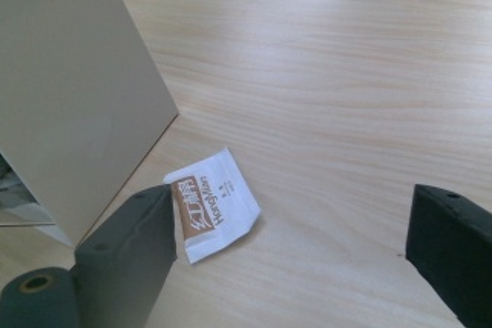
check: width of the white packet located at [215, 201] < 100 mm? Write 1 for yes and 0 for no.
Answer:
1
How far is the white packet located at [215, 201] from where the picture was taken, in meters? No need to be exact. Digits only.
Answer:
0.22
